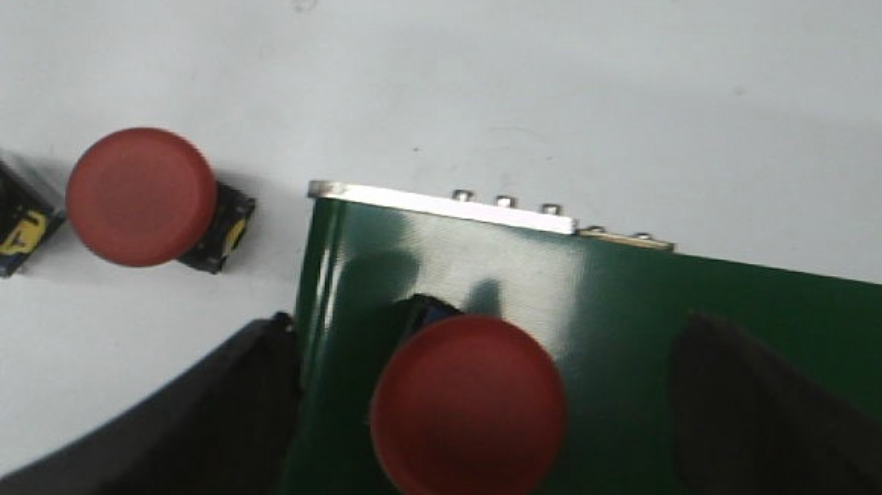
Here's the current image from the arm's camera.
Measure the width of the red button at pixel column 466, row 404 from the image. Approx. 4.1 centimeters.
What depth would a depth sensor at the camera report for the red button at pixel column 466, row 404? Approx. 15.8 centimeters.
